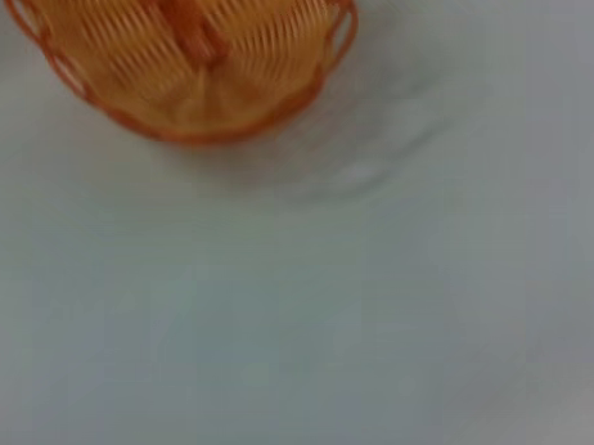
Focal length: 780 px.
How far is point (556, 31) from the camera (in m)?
0.321
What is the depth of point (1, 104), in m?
0.340
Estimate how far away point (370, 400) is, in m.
0.278
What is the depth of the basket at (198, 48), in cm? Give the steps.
Real size ≈ 12.9 cm
Edges: (41, 48), (349, 48)
Size in the image = 349 - 41 = 308 px
Distance = focal length · real size / size in the image = 780 · 12.9 / 308 = 32.7 cm
